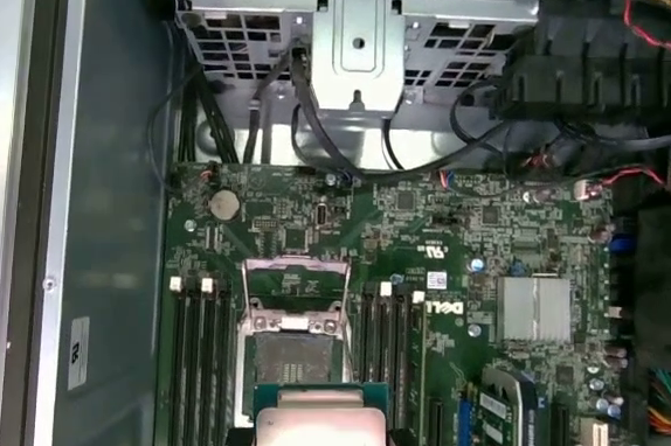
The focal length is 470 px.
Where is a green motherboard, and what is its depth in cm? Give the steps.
Location: (426, 288)
Edges: (161, 320), (603, 352)
Span in the image = √((603 − 161)² + (352 − 320)²) = 443 px
Physical span ≈ 29.7 cm
Depth = focal length × physical span ÷ span in the image = 470 × 29.7 ÷ 443 = 31.5 cm
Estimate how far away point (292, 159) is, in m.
0.332
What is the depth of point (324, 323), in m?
0.304
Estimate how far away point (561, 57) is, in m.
0.245
